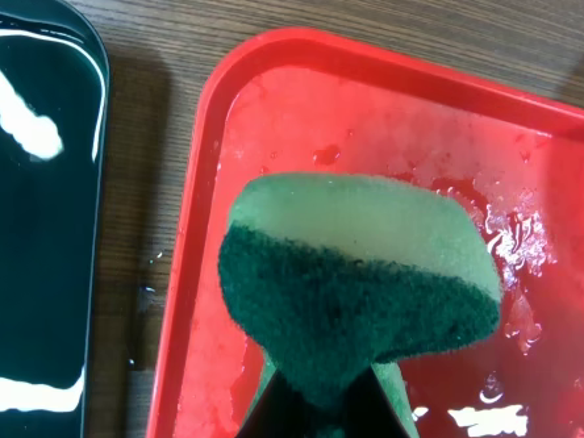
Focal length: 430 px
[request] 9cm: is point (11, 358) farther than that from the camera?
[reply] Yes
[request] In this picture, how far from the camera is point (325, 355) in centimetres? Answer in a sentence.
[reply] The camera sees point (325, 355) at a depth of 7.0cm.
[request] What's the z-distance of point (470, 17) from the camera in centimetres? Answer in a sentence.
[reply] Point (470, 17) appears at a camera distance of 22.1cm.
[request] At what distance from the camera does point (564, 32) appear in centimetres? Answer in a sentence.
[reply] The depth of point (564, 32) is 23.2cm.
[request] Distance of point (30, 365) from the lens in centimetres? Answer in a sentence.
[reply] The z-distance from the camera to point (30, 365) is 21.4cm.
